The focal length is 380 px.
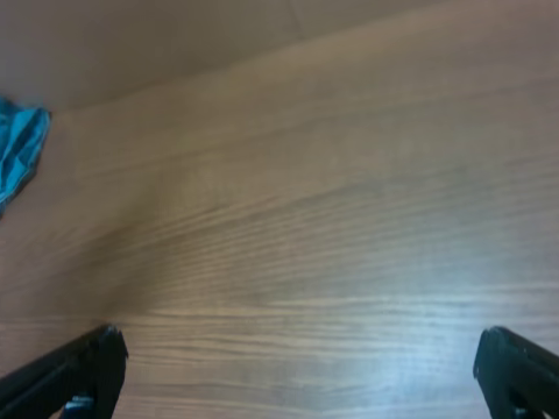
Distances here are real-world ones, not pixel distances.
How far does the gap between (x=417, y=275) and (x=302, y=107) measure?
25.6 cm

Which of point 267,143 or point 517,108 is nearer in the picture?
point 517,108

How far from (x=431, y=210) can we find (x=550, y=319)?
0.416ft

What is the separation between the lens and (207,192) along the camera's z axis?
46.7 centimetres

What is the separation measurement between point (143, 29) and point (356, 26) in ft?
0.978

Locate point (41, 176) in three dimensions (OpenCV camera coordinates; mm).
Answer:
(-384, -54, 628)

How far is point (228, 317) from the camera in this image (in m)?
0.375

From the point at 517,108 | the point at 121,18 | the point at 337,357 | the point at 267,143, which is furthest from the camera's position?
the point at 121,18

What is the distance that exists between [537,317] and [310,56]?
1.337 feet

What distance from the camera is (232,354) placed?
35.7 centimetres

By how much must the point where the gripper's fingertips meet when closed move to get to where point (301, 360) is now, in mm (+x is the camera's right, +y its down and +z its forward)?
(14, 97, 234)

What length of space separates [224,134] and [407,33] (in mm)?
267

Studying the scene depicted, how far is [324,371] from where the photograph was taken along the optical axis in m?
0.317

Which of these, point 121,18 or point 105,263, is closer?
point 105,263

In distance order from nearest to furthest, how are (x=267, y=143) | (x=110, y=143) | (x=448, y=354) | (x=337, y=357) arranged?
(x=448, y=354) → (x=337, y=357) → (x=267, y=143) → (x=110, y=143)

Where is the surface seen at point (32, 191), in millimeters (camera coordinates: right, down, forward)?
(-392, -29, 618)

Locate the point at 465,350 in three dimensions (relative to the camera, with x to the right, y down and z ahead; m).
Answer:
(0.143, 0.109, 0.282)

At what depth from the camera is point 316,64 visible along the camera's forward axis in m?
0.502

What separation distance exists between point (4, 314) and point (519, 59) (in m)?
0.688

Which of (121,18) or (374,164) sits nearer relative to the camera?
(374,164)

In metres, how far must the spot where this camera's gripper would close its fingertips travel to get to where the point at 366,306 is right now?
0.249

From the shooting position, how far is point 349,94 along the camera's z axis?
452 millimetres

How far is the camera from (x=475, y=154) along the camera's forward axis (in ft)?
1.159

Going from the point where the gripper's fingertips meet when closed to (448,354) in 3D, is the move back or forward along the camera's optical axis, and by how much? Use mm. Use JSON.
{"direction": "forward", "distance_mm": 191}

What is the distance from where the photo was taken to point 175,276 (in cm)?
42.6

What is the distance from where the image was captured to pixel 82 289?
0.472 metres

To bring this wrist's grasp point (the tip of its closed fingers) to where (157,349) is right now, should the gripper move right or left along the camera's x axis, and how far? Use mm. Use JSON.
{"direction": "left", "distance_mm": 128}
